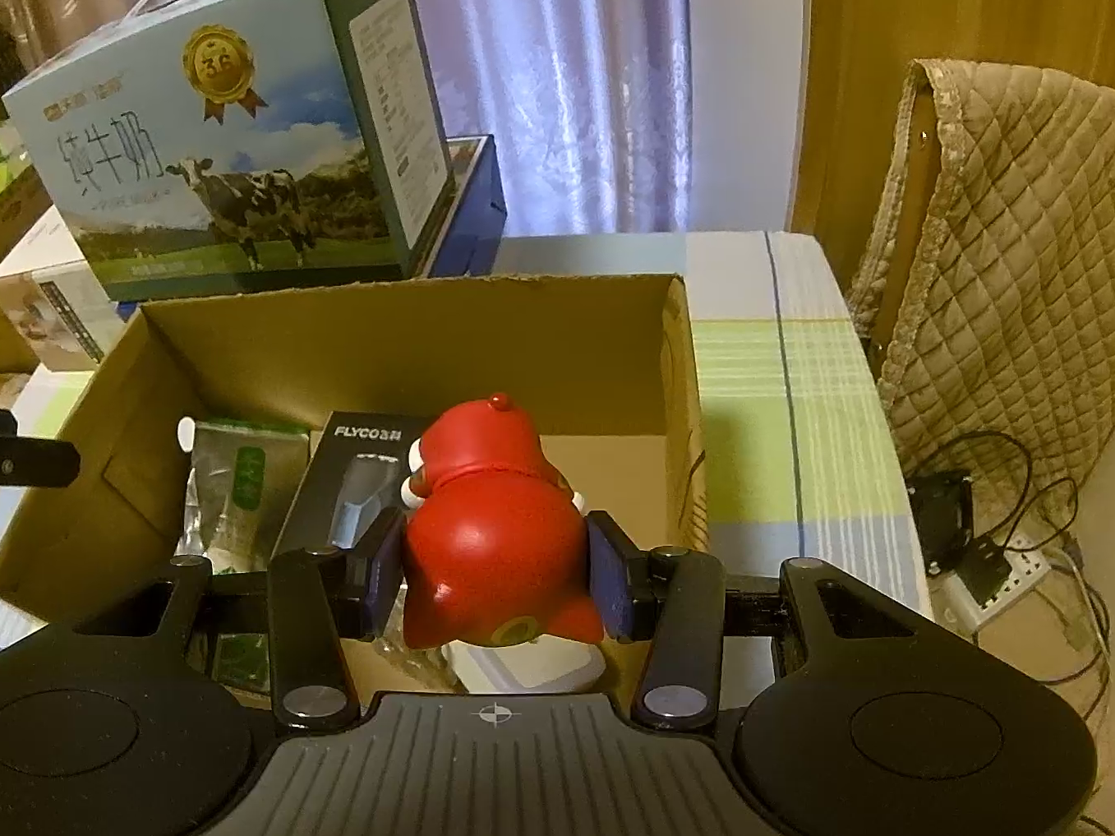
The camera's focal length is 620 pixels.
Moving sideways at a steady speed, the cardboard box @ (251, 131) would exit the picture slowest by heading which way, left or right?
right

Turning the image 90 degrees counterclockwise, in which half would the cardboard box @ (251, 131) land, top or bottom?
bottom

